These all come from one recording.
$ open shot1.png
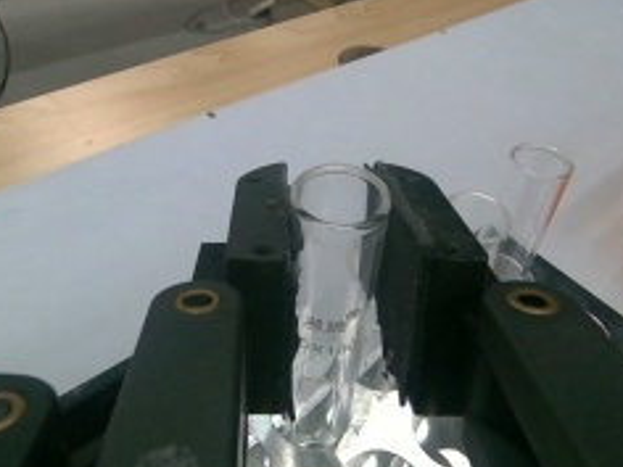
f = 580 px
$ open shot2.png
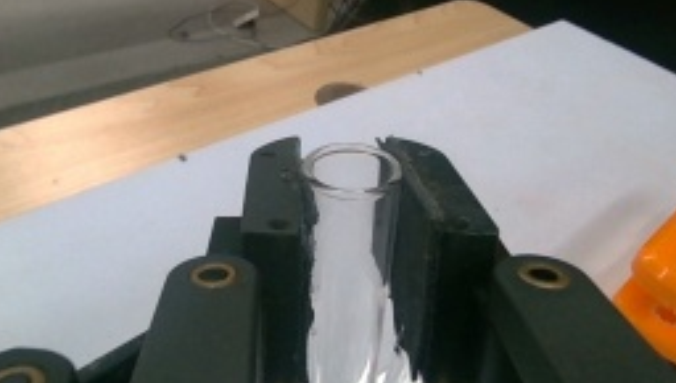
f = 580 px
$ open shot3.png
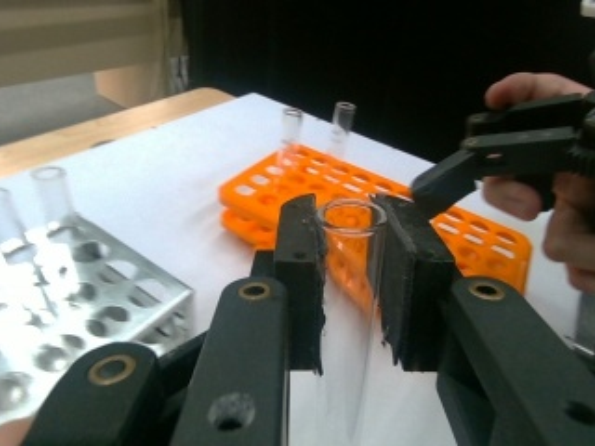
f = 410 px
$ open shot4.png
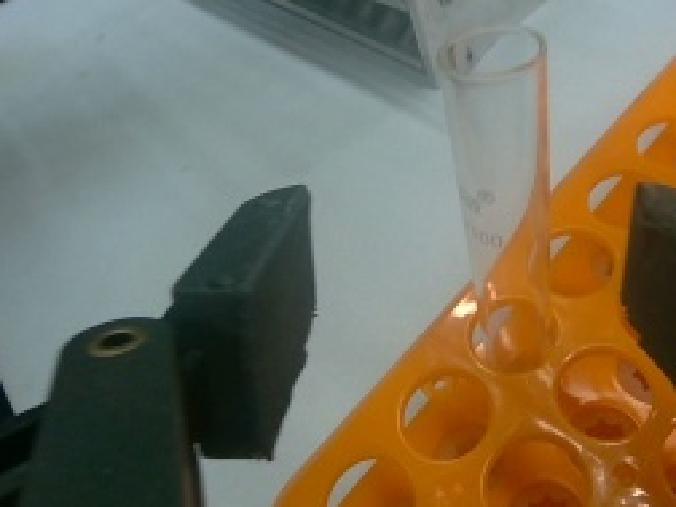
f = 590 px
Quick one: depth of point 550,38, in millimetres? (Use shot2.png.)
509 mm
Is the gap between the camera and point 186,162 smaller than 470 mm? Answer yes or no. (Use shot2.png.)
Yes
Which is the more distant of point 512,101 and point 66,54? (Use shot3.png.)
Point 66,54
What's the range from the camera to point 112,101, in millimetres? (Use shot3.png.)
2105 mm
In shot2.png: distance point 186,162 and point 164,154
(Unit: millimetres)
41 mm
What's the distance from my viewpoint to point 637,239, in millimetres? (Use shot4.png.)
85 mm
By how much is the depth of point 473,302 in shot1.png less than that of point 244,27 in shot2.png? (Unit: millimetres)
1775 mm
